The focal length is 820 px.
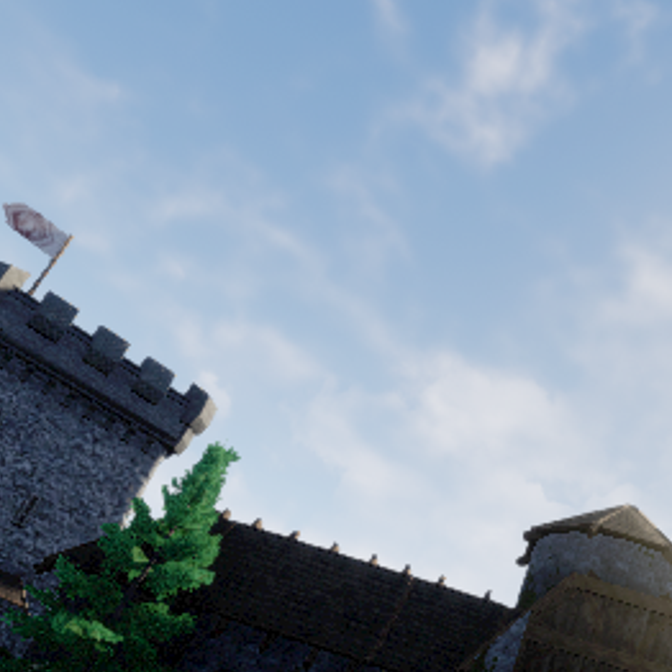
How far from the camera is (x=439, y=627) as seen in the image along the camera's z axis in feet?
73.9

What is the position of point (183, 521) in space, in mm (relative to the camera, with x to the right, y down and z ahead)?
(-3739, 4974, 21900)

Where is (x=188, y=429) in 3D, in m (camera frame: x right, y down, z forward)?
(-6.93, 5.11, 43.17)

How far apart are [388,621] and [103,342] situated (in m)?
23.6

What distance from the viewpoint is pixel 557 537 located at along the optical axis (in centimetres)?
2412

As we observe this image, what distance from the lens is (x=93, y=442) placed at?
41.2m

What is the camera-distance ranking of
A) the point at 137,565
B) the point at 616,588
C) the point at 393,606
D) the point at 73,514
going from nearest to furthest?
the point at 616,588 → the point at 137,565 → the point at 393,606 → the point at 73,514

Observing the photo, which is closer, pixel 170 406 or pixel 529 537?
pixel 529 537

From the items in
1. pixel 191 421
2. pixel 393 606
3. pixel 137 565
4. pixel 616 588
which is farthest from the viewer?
pixel 191 421

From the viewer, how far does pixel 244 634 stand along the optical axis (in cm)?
2272

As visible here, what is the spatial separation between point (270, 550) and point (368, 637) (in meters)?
4.61

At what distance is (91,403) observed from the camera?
136 ft

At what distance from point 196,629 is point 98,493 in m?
20.8

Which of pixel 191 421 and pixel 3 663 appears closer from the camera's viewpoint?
pixel 3 663

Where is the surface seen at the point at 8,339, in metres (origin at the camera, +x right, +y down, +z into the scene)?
(-13.64, 0.74, 40.09)

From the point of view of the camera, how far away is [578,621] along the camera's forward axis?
18597mm

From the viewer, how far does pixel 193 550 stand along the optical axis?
69.7 feet

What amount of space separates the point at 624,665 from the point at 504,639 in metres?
2.96

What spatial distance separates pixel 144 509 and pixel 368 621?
6.66 m

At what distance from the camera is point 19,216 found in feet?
142

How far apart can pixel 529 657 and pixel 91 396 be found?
28.1m

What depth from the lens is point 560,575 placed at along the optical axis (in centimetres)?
2299
